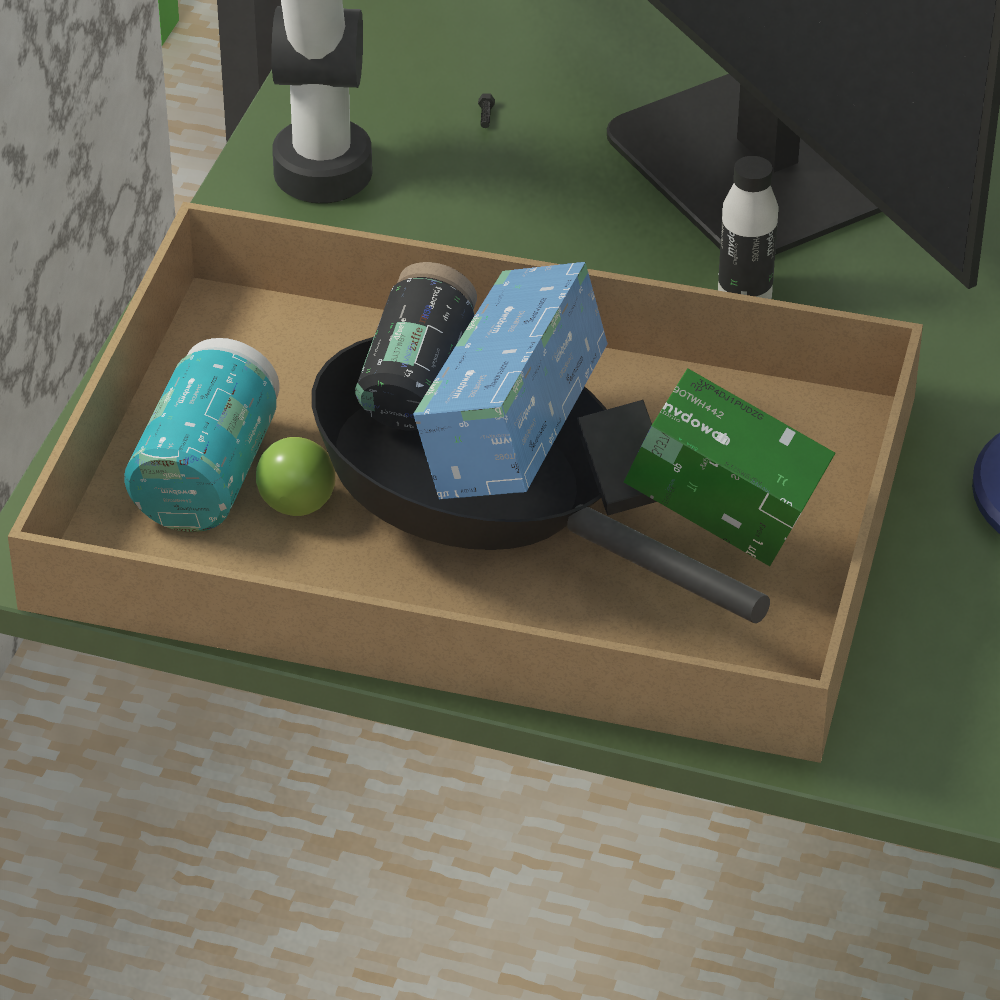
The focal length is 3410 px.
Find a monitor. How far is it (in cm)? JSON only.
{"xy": [834, 117], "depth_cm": 273.3}
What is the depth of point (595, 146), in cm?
291.4
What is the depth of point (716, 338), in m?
2.68
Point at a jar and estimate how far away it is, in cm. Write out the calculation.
Pixel: (203, 436)
Endpoints: (160, 524), (248, 346)
Apparent size = √((248 - 160)² + (524 - 346)²) = 199 px
Real size ≈ 15.6 cm
Distance = focal length · real size / apparent size = 3410 · 15.6 / 199 = 267.3 cm
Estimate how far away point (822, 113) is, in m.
2.75
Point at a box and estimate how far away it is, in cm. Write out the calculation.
Pixel: (511, 381)
Endpoints: (454, 348), (569, 411)
Apparent size = √((569 - 454)² + (411 - 348)²) = 131 px
Real size ≈ 9.9 cm
Distance = focal length · real size / apparent size = 3410 · 9.9 / 131 = 257.7 cm
